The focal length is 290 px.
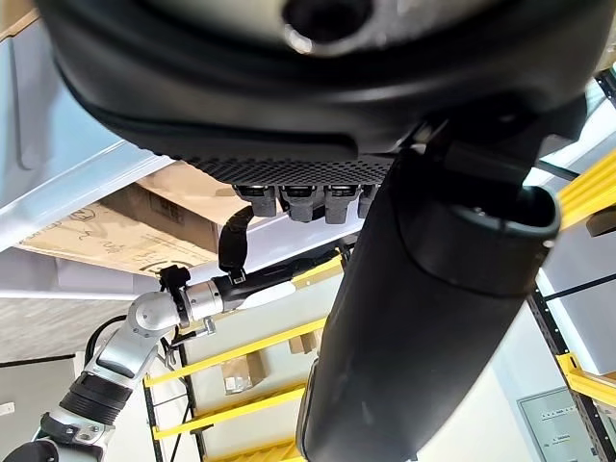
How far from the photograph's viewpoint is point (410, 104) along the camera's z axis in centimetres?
4.8

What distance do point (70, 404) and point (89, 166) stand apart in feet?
0.968

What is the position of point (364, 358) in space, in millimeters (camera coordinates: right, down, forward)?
(10, 26, 66)

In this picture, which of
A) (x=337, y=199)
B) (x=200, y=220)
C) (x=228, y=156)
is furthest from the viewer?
(x=200, y=220)

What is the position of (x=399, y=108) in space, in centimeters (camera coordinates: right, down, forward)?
(1.3, -2.2, 4.8)

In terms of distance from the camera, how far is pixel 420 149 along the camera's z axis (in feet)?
0.186

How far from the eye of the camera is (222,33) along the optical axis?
0.040 meters

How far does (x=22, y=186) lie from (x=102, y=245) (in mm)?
152

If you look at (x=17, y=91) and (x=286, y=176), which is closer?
(x=286, y=176)

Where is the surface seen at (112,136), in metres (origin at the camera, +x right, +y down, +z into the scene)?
(-0.188, -0.096, 0.263)

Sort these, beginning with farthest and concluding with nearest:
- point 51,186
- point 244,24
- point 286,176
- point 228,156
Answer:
point 51,186 → point 286,176 → point 228,156 → point 244,24

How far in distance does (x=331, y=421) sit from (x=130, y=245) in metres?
0.455

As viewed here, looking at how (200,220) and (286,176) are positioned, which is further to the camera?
(200,220)

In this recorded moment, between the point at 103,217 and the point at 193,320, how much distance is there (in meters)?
0.174

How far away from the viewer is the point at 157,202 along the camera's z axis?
43.7 cm

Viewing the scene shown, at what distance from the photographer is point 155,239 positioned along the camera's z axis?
17.24 inches

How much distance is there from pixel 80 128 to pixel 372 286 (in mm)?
346

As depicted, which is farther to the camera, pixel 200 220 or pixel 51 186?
pixel 200 220

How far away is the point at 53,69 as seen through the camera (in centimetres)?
33.4

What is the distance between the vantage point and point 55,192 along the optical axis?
257 millimetres

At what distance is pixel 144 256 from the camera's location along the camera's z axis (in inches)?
18.63

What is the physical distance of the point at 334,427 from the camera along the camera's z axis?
3.05 inches
